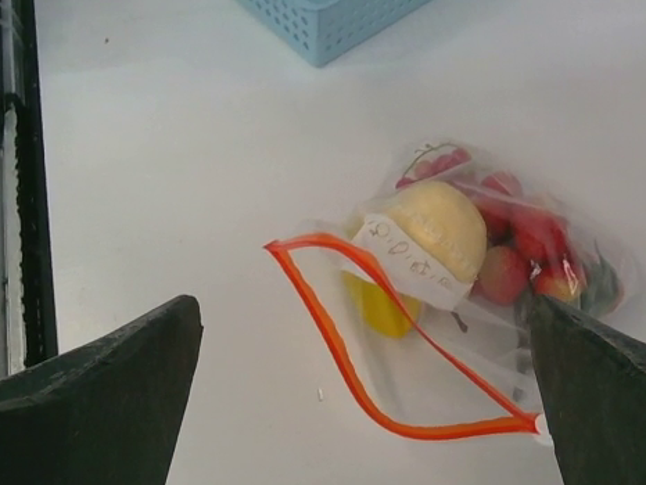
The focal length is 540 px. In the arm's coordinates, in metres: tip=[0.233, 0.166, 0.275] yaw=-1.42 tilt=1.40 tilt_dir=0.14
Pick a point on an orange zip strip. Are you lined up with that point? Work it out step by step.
Orange zip strip: at (519, 423)
Going straight down, the gripper lands at: (338, 450)
Error right in the image ≈ 0.097 m
Error up in the image ≈ -0.001 m
Image right, in the arm's axes = (cos(yaw), sin(yaw)) = (cos(-1.42), sin(-1.42)) = (0.150, -0.989)
Image up, in the arm's axes = (-sin(yaw), cos(yaw)) = (0.989, 0.150)
Move = error right * image right + error up * image up = 0.097 * (0.150, -0.989) + (-0.001) * (0.989, 0.150) = (0.014, -0.096) m
Target = tip + move = (0.233, 0.166) + (0.014, -0.096) = (0.247, 0.070) m
Length of the move = sqrt(0.014^2 + (-0.096)^2) = 0.097 m
Lined up (within 0.02 m)? 0.097 >= 0.02, so no
